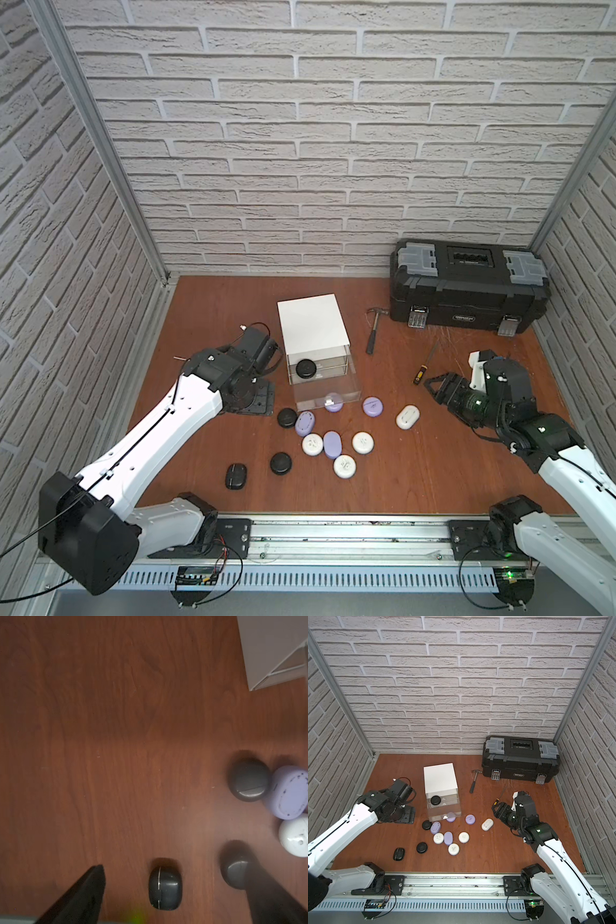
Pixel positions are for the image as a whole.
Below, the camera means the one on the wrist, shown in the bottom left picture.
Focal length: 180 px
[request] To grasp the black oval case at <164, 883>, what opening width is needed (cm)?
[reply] about 4.5 centimetres
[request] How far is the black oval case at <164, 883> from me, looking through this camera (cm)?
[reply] about 23.1 centimetres
